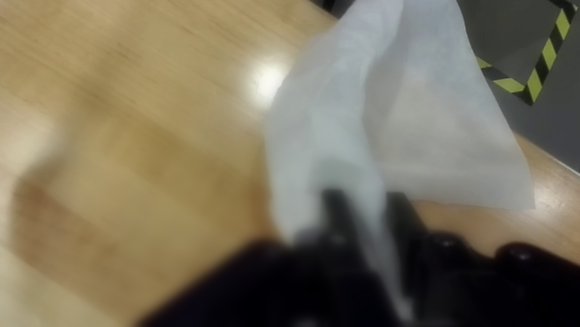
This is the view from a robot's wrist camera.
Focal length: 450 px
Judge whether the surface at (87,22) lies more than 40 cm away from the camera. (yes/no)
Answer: No
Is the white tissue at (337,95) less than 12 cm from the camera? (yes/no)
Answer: No
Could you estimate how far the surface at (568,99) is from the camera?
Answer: 161.1 cm
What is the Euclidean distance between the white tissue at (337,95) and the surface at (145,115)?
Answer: 8.9 cm
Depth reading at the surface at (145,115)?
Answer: 20.8 cm
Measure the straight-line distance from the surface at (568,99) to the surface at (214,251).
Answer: 175.9 cm
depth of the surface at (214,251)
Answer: 19.6 cm
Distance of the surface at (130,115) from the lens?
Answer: 20.7 cm
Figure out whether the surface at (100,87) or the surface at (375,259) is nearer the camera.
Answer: The surface at (375,259)
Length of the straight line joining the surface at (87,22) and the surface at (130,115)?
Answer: 5.1 cm
